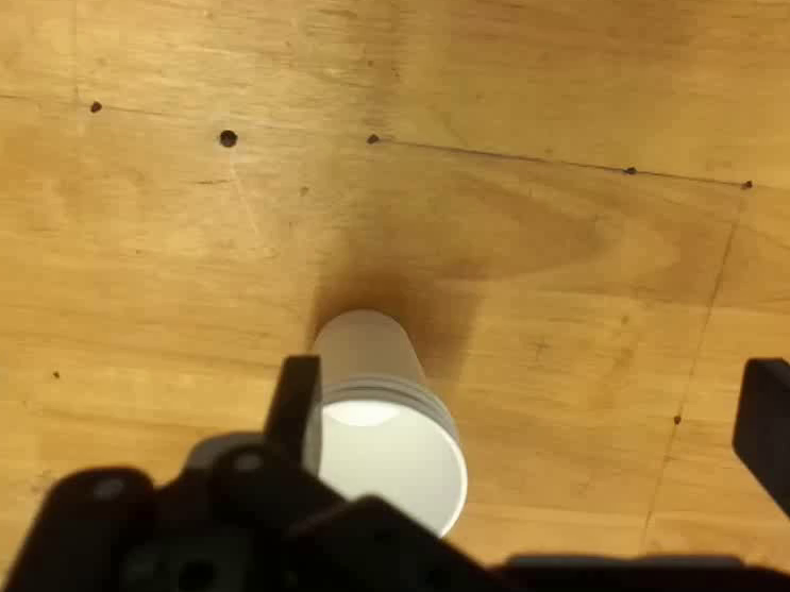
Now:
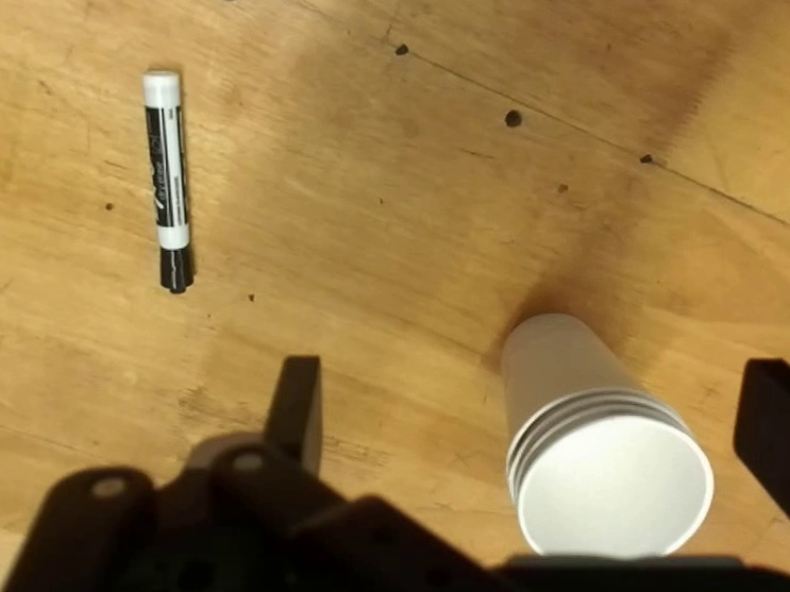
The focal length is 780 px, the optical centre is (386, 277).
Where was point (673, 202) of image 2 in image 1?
[418, 172]
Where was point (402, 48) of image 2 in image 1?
[95, 105]
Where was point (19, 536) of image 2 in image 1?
out of view
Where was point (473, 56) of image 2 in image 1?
[164, 93]
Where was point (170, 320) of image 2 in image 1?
out of view
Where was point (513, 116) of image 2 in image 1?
[226, 136]
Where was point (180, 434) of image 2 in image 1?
hidden
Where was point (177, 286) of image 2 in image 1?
out of view
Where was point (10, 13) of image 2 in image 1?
out of view
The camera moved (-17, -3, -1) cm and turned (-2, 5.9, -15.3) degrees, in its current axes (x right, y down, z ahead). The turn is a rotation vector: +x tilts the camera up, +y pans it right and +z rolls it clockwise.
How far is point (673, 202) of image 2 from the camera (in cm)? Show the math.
Match in image 1: (418, 172)
Lens distortion: small
With the camera's turn undone = (418, 172) rotated by (2, -5.9, 15.3) degrees = (369, 146)
Disparity in x = 369 - 673 = -304 px
Pixels from centre = 369 - 386 = -17 px
Depth = (focal length * move right - pixels from centre * move ahead) / disparity = (780 * (-17) - (-17) * (-1)) / (-304) = (-13260 - 17) / (-304) = -13277 / (-304) = 43.7 cm
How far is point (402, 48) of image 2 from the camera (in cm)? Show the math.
Match in image 1: (95, 105)
Lens distortion: small
With the camera's turn undone = (95, 105) rotated by (2, -5.9, 15.3) degrees = (61, -17)
Disparity in x = 61 - 402 = -341 px
Pixels from centre = 61 - 386 = -325 px
Depth = (focal length * move right - pixels from centre * move ahead) / disparity = (780 * (-17) - (-325) * (-1)) / (-341) = (-13260 - 325) / (-341) = -13585 / (-341) = 39.8 cm
